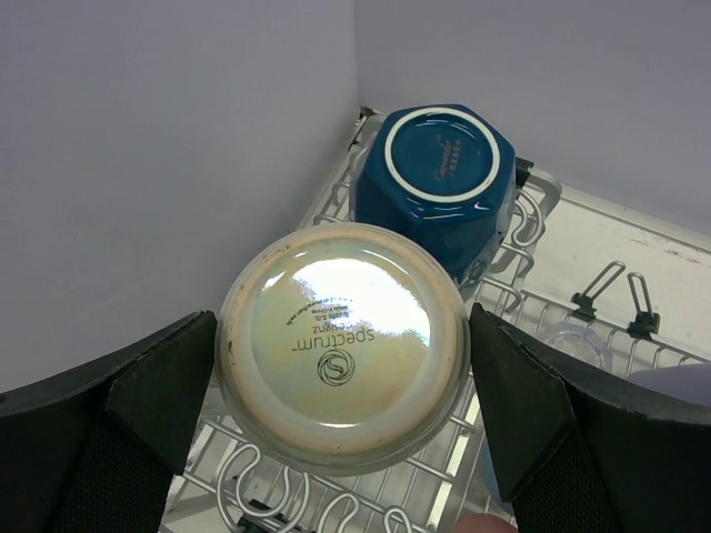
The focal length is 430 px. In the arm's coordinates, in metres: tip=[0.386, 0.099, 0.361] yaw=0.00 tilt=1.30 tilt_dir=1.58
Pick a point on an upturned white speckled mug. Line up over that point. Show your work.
Upturned white speckled mug: at (342, 344)
Spot straight below the gripper: (338, 341)
Offset right in the image ≈ 0.002 m
Offset up in the image ≈ -0.005 m
Image right, in the arm's axes = (cos(yaw), sin(yaw)) = (cos(0.00), sin(0.00)) = (1.000, 0.000)
Image up, in the arm's axes = (-sin(yaw), cos(yaw)) = (0.000, 1.000)
Move = offset right × image right + offset up × image up = 0.002 × (1.000, 0.000) + (-0.005) × (0.000, 1.000) = (0.002, -0.005) m
New position = tip + move = (0.386, 0.099) + (0.002, -0.005) = (0.388, 0.094) m
Length of the move = √(0.002² + (-0.005)²) = 0.005 m
Lined up to begin with (within 0.02 m)? 0.005 < 0.02, so yes
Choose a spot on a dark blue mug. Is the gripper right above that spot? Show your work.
Dark blue mug: at (440, 183)
Spot straight below the gripper: (338, 341)
Offset right in the image ≈ 0.039 m
Offset up in the image ≈ 0.062 m
Image right, in the arm's axes = (cos(yaw), sin(yaw)) = (cos(0.00), sin(0.00)) = (1.000, 0.000)
Image up, in the arm's axes = (-sin(yaw), cos(yaw)) = (0.000, 1.000)
Move = offset right × image right + offset up × image up = 0.039 × (1.000, 0.000) + 0.062 × (0.000, 1.000) = (0.039, 0.062) m
New position = tip + move = (0.386, 0.099) + (0.039, 0.062) = (0.425, 0.161) m
Length of the move = √(0.039² + 0.062²) = 0.073 m
Lined up (within 0.02 m)? 0.073 ≥ 0.02, so no
